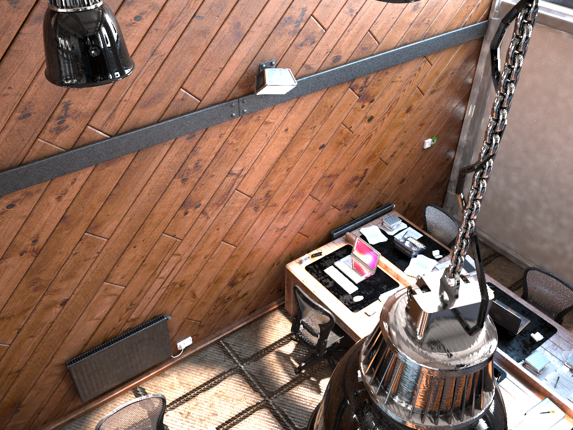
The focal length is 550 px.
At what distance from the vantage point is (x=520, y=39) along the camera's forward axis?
65cm

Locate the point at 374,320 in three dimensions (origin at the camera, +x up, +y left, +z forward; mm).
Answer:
(-1066, -894, 5547)

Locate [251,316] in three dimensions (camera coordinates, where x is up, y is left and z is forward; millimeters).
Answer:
(-1199, 413, 6411)

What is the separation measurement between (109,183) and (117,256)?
29.8 inches

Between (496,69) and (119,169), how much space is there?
3979 mm

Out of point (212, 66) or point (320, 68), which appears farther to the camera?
point (320, 68)

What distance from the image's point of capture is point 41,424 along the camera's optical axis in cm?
526

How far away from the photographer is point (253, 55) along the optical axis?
4.56 metres

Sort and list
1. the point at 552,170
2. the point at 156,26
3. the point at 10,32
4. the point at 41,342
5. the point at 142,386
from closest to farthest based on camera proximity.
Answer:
the point at 10,32, the point at 156,26, the point at 41,342, the point at 142,386, the point at 552,170

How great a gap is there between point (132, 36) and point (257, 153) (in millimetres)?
1691

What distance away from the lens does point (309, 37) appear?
4.84 m

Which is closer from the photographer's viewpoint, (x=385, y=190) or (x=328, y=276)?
(x=328, y=276)

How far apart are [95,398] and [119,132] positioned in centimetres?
292

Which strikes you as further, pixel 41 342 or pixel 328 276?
pixel 328 276

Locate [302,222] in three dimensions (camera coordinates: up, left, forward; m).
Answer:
(-0.08, -0.18, 6.14)

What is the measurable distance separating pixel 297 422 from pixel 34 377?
99.7 inches

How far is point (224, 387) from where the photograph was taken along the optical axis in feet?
18.9

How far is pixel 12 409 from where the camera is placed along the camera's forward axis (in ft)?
16.2

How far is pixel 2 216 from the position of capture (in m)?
3.94

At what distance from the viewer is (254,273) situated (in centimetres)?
608

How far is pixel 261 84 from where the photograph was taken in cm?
455

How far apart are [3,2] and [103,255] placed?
2158mm

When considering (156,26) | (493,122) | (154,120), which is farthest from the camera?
(154,120)
